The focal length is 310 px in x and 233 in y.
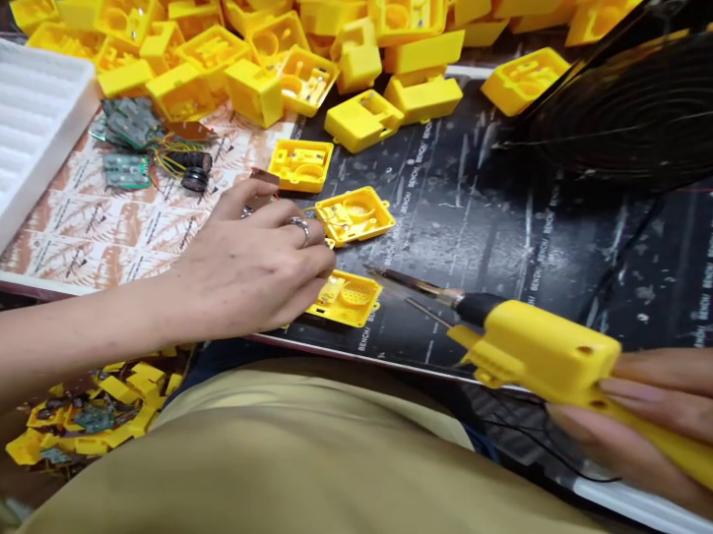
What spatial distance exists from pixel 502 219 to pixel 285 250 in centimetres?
19.3

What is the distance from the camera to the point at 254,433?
6.51 inches

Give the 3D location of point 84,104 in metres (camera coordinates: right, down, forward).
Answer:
(-0.233, -0.192, 0.231)

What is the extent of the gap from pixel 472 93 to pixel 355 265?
21.5 cm

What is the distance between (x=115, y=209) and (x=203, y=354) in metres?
0.284

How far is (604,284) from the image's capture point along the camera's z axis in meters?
0.285

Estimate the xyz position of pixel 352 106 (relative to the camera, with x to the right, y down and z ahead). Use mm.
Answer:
(-8, -165, 271)

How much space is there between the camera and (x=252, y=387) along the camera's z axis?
26.9cm

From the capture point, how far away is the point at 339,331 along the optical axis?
0.237 meters

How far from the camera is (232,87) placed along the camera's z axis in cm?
25.0

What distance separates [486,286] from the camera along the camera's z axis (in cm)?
26.8

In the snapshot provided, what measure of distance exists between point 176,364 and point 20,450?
282 millimetres

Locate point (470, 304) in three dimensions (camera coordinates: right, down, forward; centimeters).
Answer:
(4.6, 2.3, 15.7)

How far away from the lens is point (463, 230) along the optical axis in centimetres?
27.8

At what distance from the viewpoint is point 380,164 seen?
11.13 inches

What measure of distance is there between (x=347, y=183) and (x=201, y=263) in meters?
0.168

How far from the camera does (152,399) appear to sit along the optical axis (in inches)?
14.01

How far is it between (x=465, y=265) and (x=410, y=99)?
0.571 ft
